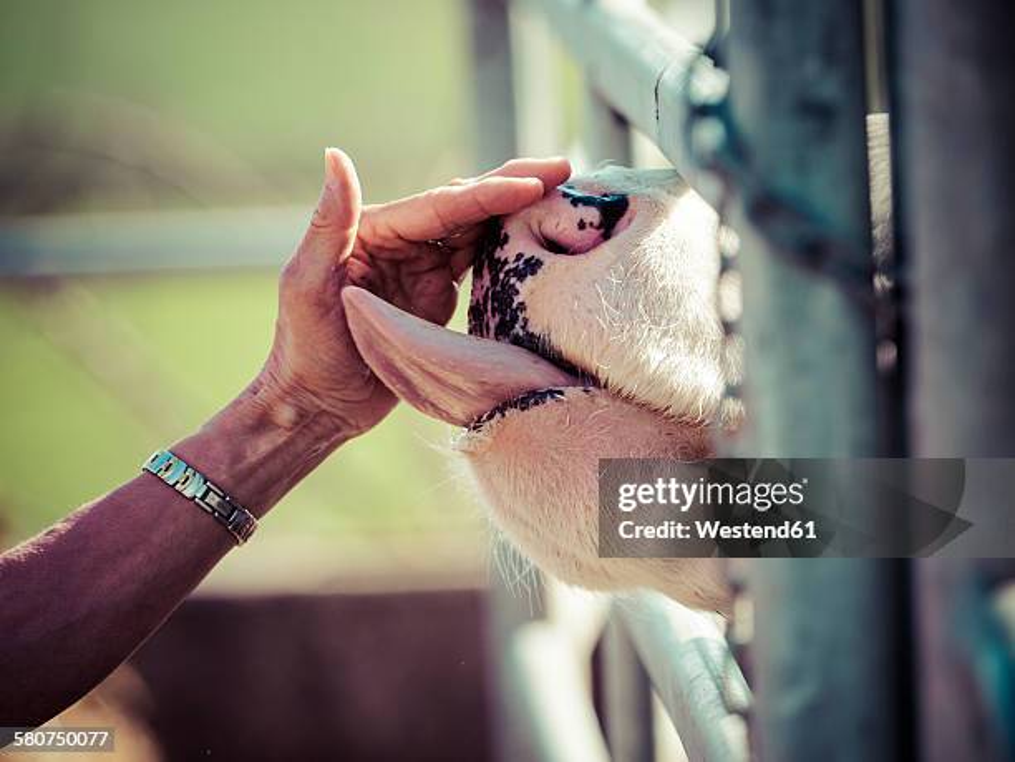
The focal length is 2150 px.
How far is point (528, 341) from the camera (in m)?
0.81
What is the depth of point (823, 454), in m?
0.60
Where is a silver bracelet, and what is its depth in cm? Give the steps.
Pixel: (203, 493)
Edges: (151, 455), (252, 532)
Apparent span = sqrt((252 - 151)^2 + (532 - 455)^2) = 127 px
Actual span ≈ 5.8 cm
Distance = focal length * actual span / apparent span = 2150 * 5.8 / 127 = 98.2 cm
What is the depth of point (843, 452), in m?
0.60
